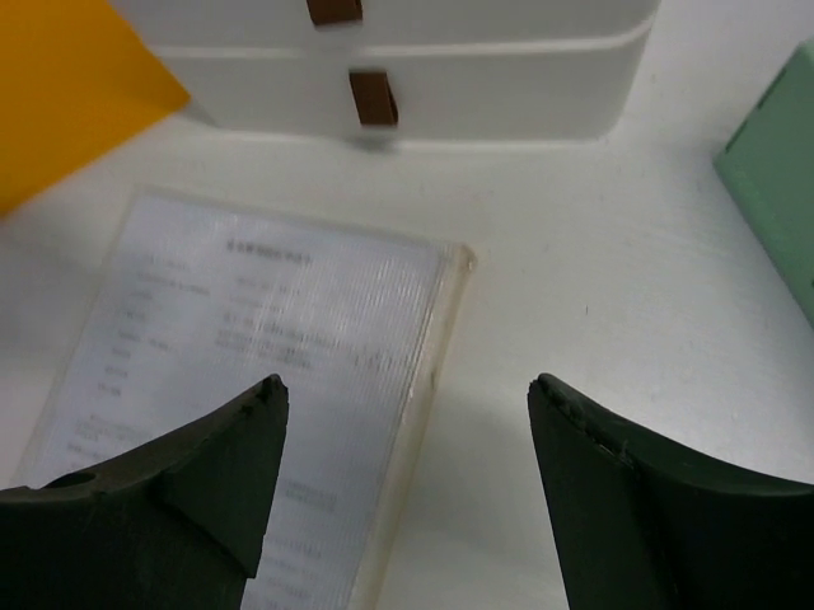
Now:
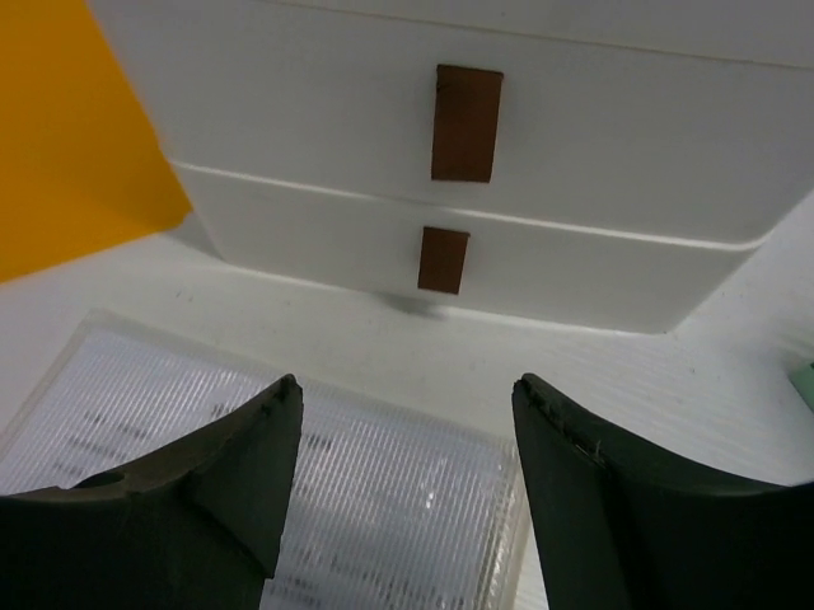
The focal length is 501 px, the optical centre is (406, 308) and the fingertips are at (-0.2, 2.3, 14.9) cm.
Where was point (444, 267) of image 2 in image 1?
[373, 103]
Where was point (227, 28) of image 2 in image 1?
out of view
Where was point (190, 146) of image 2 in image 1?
[152, 30]
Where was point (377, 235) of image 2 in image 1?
[316, 86]
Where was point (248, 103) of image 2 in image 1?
out of view
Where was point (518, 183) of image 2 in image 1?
[395, 16]
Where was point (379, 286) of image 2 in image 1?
[340, 131]
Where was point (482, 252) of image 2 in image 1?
[405, 86]
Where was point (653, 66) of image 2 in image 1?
out of view
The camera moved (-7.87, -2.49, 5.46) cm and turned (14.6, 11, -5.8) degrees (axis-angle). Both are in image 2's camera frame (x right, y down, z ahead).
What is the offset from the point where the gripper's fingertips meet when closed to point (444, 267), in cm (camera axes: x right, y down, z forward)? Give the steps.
In image 1: (373, 103)
Lens distortion: small
With the camera's turn undone = (373, 103) rotated by (-14.6, -11, 5.8) degrees = (293, 230)
Disparity in x = 293 − 444 = -151 px
Pixels from centre = 293 − 406 = -113 px
Depth = (focal length × move right − pixels from centre × move ahead) ÷ disparity = (501 × (-7.87) − (-113) × 5.46) ÷ (-151) = (-3942.87 − (-616.98)) ÷ (-151) = -3325.89 ÷ (-151) = 22.0 cm
Right of the camera = (x − centre x) × depth ÷ focal length = (444 − 406) × 22.0 ÷ 501 = 1.7 cm
Down from the camera = (y − centre y) × depth ÷ focal length = (267 − 308) × 22.0 ÷ 501 = -1.8 cm
From the fingertips = (right, down, depth) − fingertips = (1.7, -1.8, 22.0) − (-0.2, 2.3, 14.9) = (1.9, -4.1, 7.1) cm
Would closing now pinch that exact spot? no
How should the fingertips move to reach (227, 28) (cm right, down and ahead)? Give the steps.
In image 1: out of view, so can't triangulate
Depth by eye ≈ 15.3 cm
Right of the camera = (x − centre x) × depth ÷ focal length = (227 − 406) × 15.3 ÷ 501 = -5.5 cm
Down from the camera = (y − centre y) × depth ÷ focal length = (28 − 308) × 15.3 ÷ 501 = -8.6 cm
From the fingertips = (right, down, depth) − fingertips = (-5.5, -8.6, 15.3) − (-0.2, 2.3, 14.9) = (-5.3, -10.9, 0.4) cm
Would closing now pinch that exact spot? no
